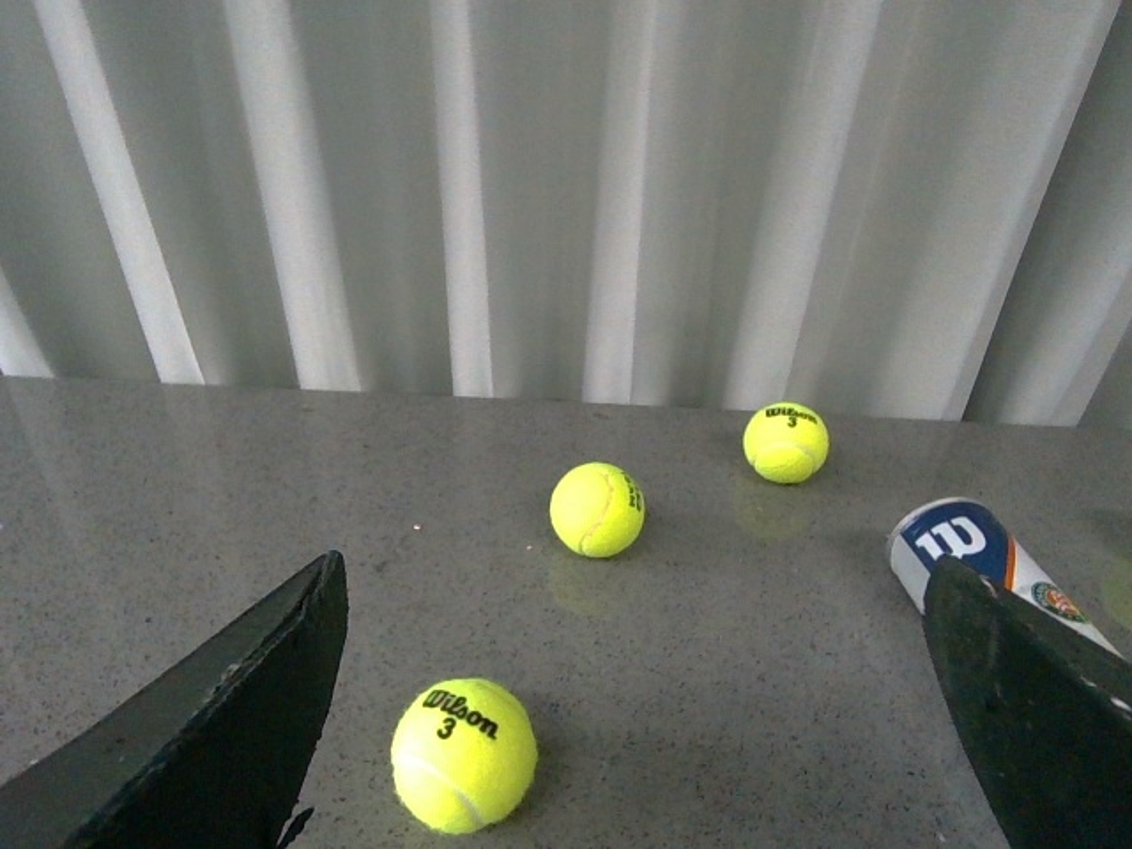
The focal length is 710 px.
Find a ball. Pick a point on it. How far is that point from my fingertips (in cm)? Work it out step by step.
Where the fingertips would meet: at (627, 583), depth ≈ 10.2 cm
Ball: at (462, 752), depth ≈ 30.9 cm
Forward = object depth − fingertip depth = 30.9 − 10.2 = 20.7 cm
Right of the fingertips ≈ -5.4 cm
Down from the fingertips ≈ 11.9 cm
Straight-line distance = √(forward² + right² + down²) = √(20.7² + (-5.4)² + 11.9²) = 24.5 cm
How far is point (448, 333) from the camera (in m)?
0.698
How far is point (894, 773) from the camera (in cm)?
37.5
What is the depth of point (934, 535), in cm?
42.4
